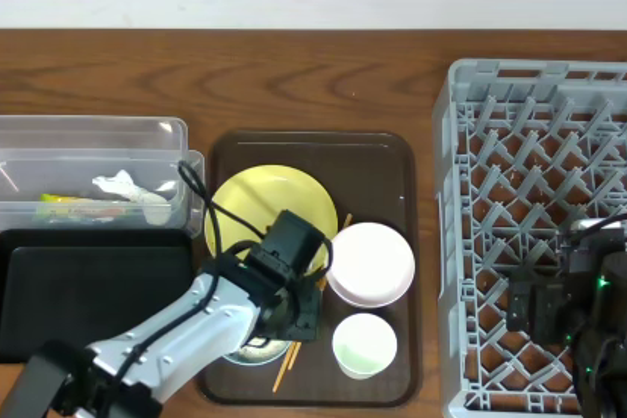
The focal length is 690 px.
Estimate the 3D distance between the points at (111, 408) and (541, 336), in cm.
46.1
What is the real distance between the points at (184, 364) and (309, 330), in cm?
29.1
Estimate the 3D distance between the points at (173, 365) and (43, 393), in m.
0.094
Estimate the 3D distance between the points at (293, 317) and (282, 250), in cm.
10.9
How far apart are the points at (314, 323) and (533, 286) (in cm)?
24.3
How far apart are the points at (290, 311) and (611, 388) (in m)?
0.332
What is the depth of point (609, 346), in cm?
58.9
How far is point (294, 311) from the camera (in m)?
0.774
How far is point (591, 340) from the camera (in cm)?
62.5
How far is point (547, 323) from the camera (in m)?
0.705
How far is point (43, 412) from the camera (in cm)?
45.5
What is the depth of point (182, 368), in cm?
52.9
